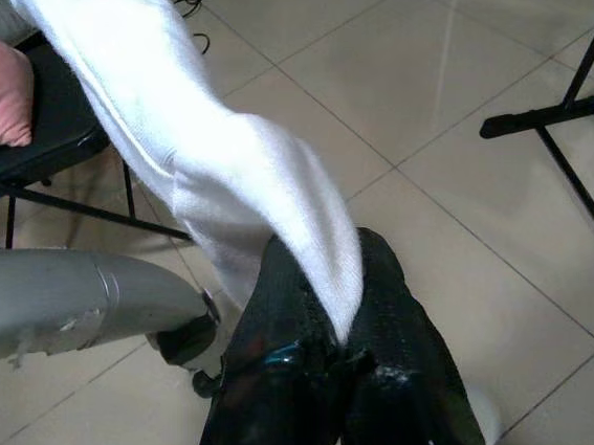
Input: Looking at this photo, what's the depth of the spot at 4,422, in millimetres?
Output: Somewhere near 913mm.
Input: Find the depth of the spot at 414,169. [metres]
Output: Somewhere near 1.041m.
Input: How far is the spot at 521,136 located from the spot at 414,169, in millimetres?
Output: Estimated: 272mm.
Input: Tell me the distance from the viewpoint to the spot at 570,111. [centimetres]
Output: Approximately 100.4cm.
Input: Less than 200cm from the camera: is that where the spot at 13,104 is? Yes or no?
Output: Yes
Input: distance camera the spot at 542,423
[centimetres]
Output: Estimated at 73.8cm.
